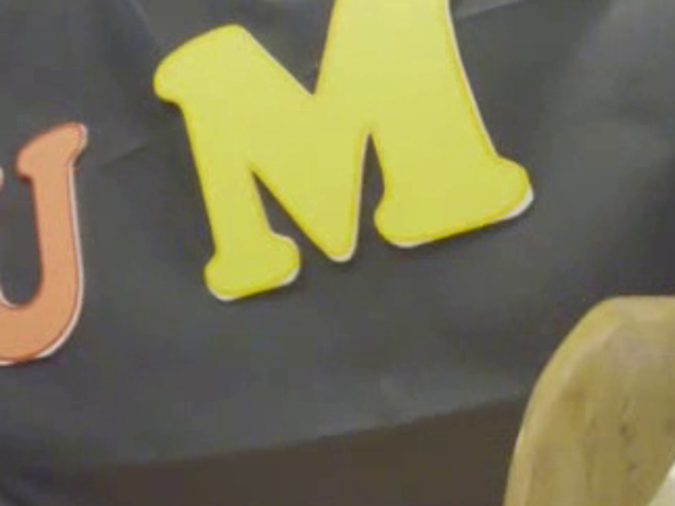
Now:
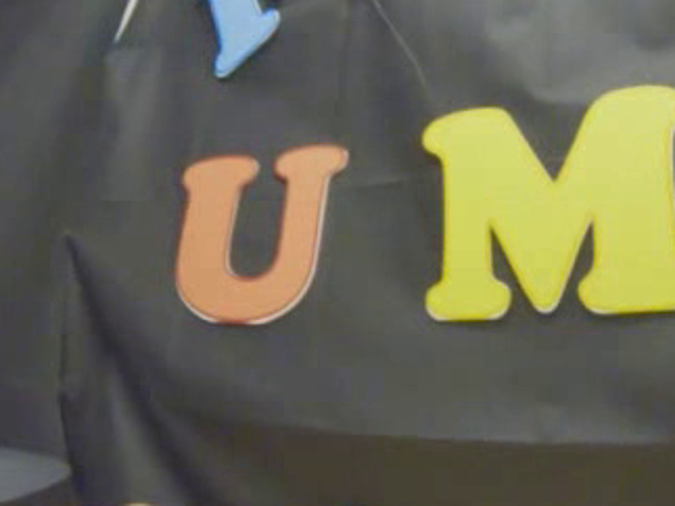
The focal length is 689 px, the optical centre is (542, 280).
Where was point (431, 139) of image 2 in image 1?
[164, 82]
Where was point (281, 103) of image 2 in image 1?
[9, 93]
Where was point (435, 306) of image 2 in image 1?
[219, 284]
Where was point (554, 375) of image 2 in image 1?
[379, 336]
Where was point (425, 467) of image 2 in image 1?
[275, 477]
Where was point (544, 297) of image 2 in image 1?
[338, 242]
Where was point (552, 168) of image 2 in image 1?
[307, 78]
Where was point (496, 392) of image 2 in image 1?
[318, 372]
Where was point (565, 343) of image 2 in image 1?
[380, 294]
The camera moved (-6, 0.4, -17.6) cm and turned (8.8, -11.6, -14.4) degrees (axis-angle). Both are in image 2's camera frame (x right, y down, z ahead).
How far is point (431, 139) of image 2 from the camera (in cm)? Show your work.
Same point in image 1: (164, 82)
Lens distortion: too large to triangulate
Estimated depth ~ 92.0 cm
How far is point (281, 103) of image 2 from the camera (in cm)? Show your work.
Same point in image 1: (9, 93)
Lens distortion: too large to triangulate
Estimated depth ~ 105.2 cm
